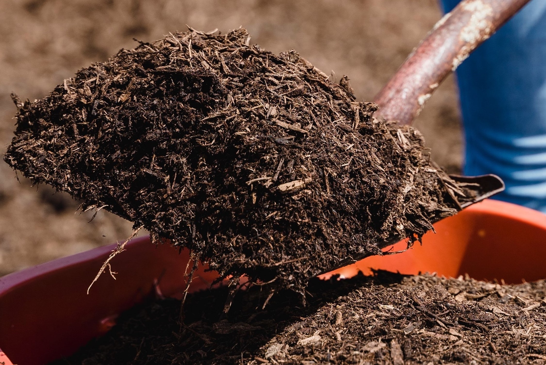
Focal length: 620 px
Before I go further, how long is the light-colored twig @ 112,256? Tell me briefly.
Probably 6.5 centimetres.
